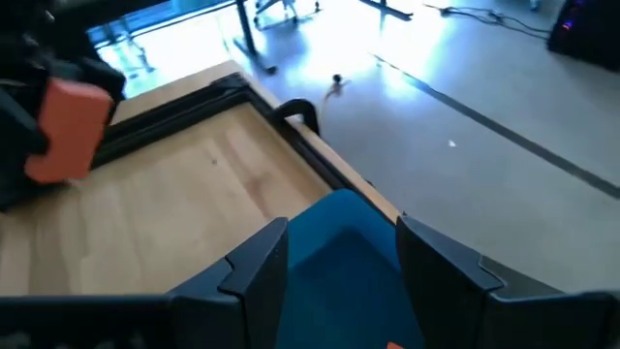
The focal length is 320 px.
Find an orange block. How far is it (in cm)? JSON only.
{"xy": [76, 105], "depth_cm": 19.5}
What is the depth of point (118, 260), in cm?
38.1
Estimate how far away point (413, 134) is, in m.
1.741
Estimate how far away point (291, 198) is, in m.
0.425
